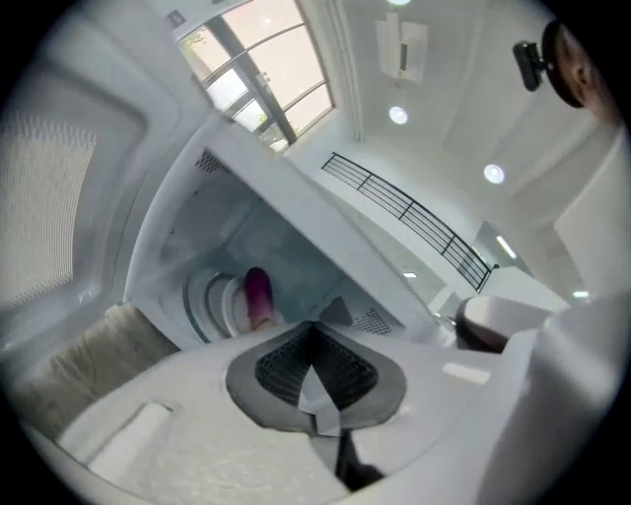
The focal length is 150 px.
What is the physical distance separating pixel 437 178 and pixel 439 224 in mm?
1502

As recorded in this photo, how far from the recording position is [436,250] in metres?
3.26

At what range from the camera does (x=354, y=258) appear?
126 mm

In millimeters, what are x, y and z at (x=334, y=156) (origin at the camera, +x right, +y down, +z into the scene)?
(694, -3247, 4536)

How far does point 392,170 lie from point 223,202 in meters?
5.06

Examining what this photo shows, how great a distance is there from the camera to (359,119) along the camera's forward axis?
11.874 feet

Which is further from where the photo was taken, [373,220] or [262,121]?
[373,220]

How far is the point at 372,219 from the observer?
151.53 inches

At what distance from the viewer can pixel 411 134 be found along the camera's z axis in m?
3.21

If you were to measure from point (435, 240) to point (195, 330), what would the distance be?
4607mm

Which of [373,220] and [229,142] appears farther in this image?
[373,220]

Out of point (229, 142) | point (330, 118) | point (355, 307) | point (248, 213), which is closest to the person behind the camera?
point (229, 142)

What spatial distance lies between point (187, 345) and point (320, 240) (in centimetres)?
19.3

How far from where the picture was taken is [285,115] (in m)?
2.82

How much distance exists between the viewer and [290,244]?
0.38m

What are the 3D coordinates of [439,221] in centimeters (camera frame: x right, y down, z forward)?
(338.8, -81.6, 329.9)

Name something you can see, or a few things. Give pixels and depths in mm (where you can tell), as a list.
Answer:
- white plate [210, 309]: 184 mm
- eggplant [258, 296]

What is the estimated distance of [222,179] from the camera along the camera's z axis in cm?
16.0
